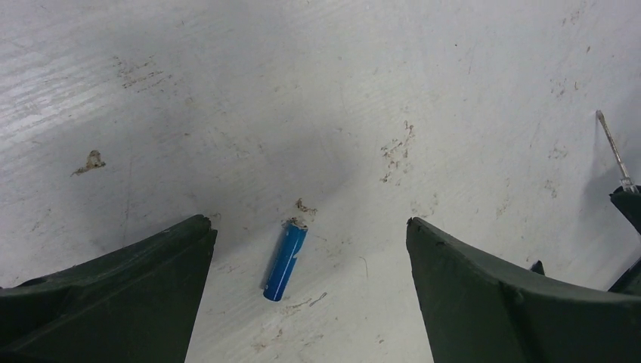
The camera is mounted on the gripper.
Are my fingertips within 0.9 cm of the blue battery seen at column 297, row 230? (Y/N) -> N
